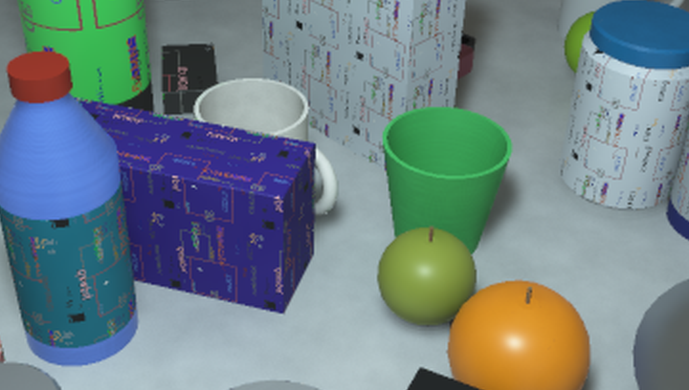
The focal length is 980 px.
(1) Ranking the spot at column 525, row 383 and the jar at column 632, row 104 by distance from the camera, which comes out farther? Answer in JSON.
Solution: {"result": "jar at column 632, row 104"}
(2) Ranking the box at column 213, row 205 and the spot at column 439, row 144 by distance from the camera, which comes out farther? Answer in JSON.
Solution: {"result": "spot at column 439, row 144"}
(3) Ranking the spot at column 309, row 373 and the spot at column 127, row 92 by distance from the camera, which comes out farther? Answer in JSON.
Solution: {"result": "spot at column 127, row 92"}
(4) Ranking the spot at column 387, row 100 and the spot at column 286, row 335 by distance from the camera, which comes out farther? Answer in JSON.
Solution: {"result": "spot at column 387, row 100"}
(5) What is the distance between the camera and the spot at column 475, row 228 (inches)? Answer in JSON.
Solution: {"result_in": 25.3}
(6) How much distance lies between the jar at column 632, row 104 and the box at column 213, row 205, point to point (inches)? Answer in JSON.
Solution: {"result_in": 11.4}
